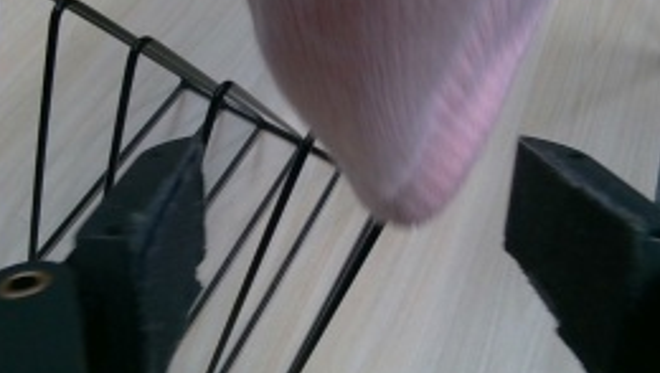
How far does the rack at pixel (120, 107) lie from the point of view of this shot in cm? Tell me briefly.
I'd estimate 35.1 cm.
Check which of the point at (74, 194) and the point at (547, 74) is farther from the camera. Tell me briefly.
Farther: the point at (547, 74)
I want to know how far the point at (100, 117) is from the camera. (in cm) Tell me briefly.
Around 35.6 cm.
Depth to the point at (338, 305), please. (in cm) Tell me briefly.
The depth is 32.8 cm.
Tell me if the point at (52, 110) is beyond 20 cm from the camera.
Yep.
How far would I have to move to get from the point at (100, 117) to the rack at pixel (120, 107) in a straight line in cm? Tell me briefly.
The distance is about 1.8 cm.
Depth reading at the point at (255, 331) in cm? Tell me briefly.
It's roughly 31.6 cm from the lens.
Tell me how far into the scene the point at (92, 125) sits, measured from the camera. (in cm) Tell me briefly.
35.3 cm.
